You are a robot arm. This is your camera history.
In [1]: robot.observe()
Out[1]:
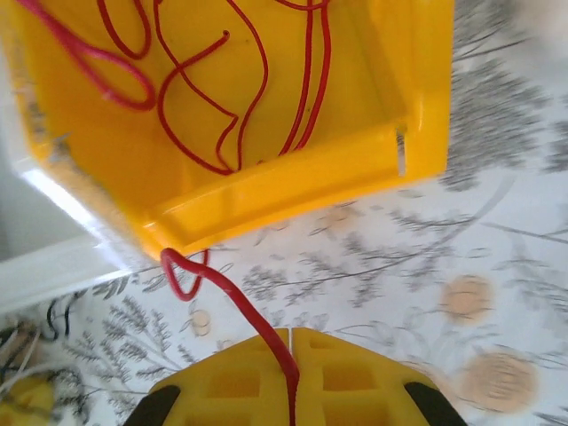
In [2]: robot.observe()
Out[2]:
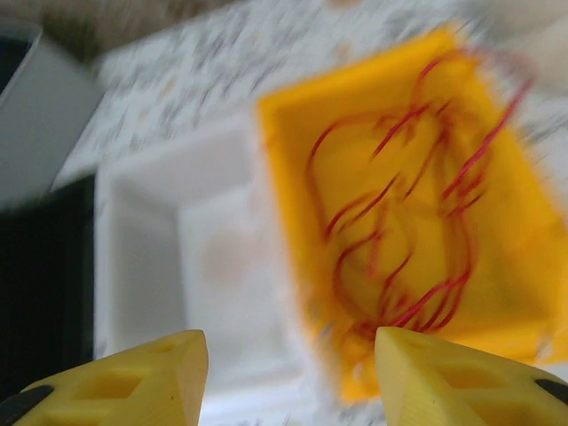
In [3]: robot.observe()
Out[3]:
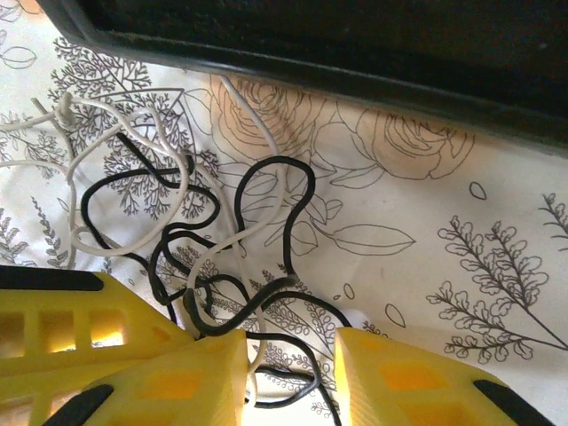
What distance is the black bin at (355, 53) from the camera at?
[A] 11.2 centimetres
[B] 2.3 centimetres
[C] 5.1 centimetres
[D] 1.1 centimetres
C
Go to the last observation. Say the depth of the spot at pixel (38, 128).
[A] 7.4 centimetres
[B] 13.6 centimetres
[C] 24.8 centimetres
B
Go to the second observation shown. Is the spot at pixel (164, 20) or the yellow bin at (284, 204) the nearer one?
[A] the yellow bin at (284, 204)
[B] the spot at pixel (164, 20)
A
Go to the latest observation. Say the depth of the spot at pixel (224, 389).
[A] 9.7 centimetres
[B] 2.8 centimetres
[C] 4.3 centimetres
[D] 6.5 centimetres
D
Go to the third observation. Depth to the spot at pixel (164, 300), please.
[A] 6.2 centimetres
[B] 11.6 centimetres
B
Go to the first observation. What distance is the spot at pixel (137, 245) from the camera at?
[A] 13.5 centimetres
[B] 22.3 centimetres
A
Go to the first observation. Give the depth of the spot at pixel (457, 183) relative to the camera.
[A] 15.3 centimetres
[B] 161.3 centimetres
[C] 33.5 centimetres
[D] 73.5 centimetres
A
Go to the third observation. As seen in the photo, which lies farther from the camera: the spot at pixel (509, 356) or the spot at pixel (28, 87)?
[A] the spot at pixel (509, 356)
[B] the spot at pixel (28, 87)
B
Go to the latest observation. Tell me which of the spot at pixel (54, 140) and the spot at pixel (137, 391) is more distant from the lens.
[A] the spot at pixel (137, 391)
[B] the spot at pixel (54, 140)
B
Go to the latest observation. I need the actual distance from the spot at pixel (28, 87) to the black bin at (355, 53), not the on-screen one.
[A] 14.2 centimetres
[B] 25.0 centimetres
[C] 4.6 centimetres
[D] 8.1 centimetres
A
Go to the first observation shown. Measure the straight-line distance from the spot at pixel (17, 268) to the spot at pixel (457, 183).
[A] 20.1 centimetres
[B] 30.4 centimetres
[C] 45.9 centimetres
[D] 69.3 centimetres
A
